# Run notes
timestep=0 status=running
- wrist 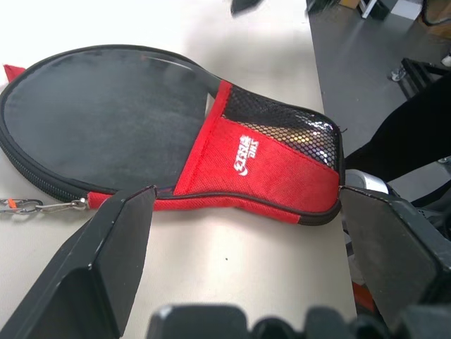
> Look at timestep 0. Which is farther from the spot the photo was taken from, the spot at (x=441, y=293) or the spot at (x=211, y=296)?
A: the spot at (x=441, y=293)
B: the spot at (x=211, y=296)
B
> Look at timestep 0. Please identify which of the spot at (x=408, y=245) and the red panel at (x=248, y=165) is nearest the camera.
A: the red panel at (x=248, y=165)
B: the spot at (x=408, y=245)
B
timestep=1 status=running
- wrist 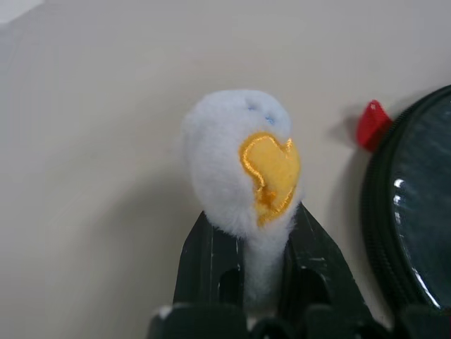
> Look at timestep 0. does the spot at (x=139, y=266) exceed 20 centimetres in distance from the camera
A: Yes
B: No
B
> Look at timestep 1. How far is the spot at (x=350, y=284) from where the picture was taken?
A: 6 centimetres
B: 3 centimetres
A
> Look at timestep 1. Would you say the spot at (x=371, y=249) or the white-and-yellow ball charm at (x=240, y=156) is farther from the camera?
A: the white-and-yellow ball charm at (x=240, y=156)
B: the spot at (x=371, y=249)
B
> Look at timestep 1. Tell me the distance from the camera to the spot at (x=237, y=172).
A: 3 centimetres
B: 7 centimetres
B
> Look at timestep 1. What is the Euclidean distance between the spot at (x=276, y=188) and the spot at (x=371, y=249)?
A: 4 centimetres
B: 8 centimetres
B
